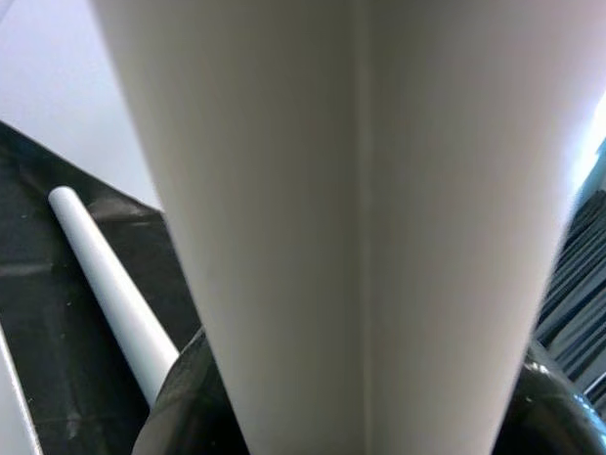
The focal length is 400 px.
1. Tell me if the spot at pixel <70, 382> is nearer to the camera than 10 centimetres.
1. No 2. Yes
1
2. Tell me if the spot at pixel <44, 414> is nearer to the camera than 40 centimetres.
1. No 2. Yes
2
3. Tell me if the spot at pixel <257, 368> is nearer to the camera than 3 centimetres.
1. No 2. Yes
1
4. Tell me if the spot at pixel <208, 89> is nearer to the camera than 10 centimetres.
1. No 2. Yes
2
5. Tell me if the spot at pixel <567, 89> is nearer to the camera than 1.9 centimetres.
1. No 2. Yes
1
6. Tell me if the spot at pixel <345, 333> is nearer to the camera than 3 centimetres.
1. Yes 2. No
2
